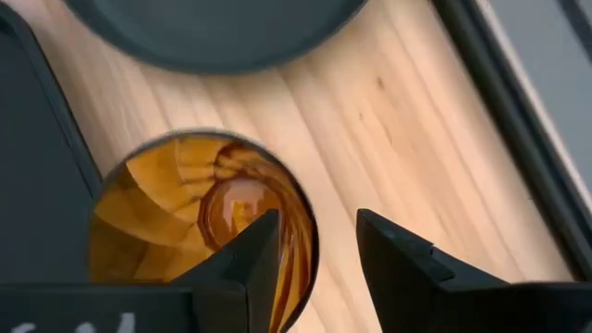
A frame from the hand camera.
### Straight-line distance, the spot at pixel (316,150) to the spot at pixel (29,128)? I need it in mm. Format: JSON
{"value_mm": 222}

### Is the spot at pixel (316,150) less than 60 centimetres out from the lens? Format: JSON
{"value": true}

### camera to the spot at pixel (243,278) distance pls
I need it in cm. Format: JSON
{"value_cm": 6.0}

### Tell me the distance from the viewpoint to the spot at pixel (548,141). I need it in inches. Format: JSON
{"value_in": 9.6}

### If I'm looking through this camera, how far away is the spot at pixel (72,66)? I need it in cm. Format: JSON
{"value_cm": 23.3}

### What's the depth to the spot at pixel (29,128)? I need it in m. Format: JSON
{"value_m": 0.228}

